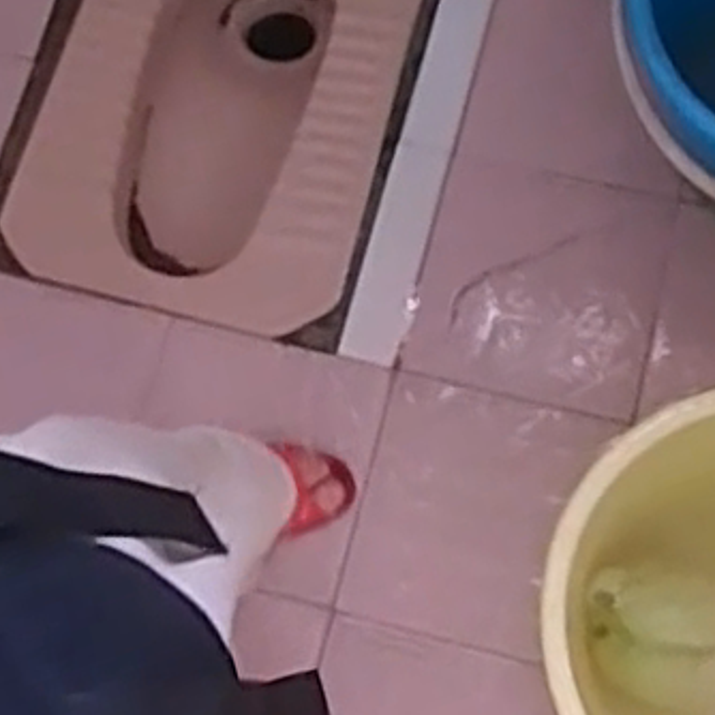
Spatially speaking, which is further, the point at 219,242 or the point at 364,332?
the point at 219,242

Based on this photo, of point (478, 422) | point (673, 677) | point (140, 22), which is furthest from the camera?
point (140, 22)

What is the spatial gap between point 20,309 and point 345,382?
0.35 metres

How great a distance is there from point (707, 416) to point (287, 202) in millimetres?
572

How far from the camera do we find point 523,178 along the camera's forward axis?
1.37 meters

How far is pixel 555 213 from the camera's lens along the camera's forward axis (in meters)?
1.35

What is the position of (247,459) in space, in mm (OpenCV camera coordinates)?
(-71, 65, 870)

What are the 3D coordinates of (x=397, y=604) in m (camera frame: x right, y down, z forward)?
(0.039, 0.234, 1.288)

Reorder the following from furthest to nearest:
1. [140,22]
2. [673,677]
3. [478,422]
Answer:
[140,22], [478,422], [673,677]

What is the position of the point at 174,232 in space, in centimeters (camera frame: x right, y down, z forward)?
(-21.4, -14.8, 154.1)

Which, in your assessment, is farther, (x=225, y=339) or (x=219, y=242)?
(x=219, y=242)

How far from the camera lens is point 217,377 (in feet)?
4.48

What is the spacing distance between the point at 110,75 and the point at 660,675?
857mm

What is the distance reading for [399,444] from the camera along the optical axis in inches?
52.48

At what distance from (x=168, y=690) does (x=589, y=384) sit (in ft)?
3.18

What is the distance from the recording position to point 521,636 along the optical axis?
1256 millimetres

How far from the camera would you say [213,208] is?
154.9cm

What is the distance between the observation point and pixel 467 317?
1.36 m

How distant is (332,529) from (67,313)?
1.179ft

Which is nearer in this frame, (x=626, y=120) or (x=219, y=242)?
(x=626, y=120)

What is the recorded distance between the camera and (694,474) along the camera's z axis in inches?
39.76

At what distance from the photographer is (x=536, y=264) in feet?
4.44

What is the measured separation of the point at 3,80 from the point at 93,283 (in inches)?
9.17
